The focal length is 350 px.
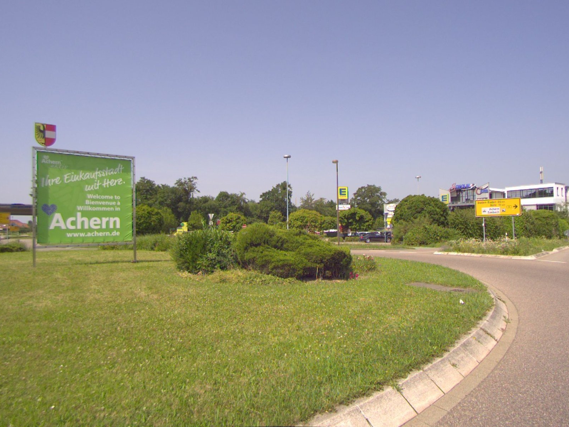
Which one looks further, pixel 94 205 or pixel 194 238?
pixel 94 205

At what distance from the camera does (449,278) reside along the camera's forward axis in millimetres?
8838

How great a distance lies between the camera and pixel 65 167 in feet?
33.3

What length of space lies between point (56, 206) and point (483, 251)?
22.4 metres

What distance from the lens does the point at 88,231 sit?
413 inches

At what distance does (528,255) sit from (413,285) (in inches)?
614

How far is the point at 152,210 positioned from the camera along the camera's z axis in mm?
51196

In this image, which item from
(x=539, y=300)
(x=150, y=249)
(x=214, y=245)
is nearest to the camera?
(x=539, y=300)

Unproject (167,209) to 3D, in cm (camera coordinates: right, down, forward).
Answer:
(-2583, -91, 7722)

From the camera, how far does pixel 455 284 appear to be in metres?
8.17

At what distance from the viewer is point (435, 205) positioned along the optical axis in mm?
38736

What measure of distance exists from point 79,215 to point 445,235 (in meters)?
34.1

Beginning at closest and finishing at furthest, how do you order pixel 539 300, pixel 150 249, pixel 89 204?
1. pixel 539 300
2. pixel 89 204
3. pixel 150 249

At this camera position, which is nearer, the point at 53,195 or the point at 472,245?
the point at 53,195

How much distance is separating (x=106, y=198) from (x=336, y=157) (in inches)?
1070

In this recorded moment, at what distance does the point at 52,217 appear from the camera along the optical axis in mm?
9920

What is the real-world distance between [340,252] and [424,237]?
29509mm

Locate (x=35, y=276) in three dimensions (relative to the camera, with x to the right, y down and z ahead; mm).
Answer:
(-5478, 1333, 7683)

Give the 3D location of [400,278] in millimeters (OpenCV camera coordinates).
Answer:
(2916, 1564, 8805)

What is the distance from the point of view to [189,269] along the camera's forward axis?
385 inches

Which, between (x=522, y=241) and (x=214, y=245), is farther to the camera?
(x=522, y=241)

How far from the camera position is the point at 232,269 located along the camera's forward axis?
8791mm

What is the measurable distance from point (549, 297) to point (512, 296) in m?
0.67
